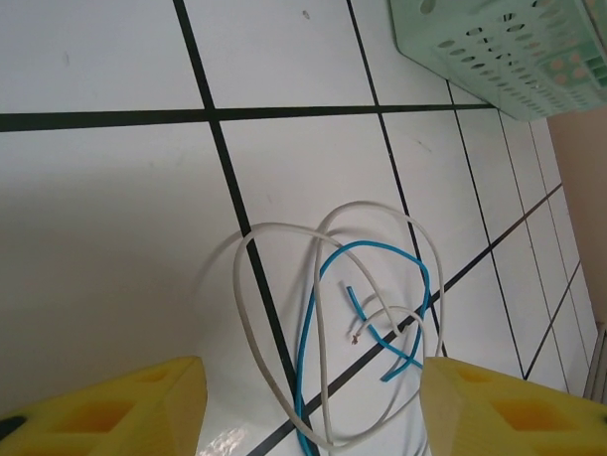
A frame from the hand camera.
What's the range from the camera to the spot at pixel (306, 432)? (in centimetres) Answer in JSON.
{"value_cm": 12.3}
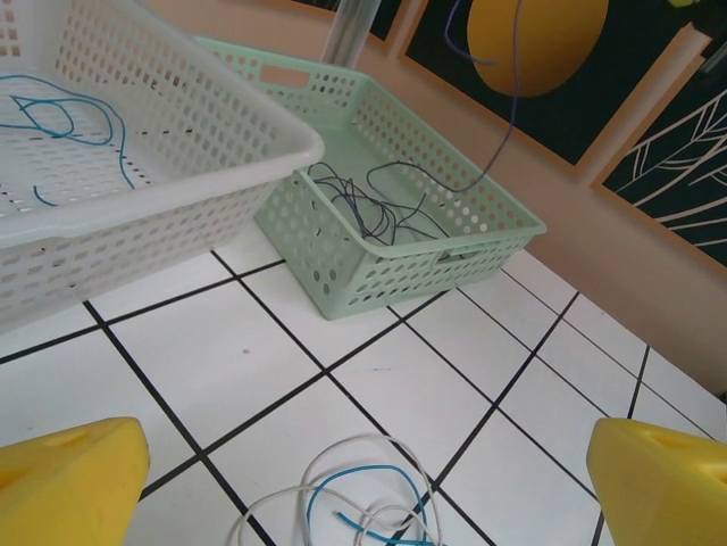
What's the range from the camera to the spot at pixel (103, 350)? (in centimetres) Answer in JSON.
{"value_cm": 25.3}
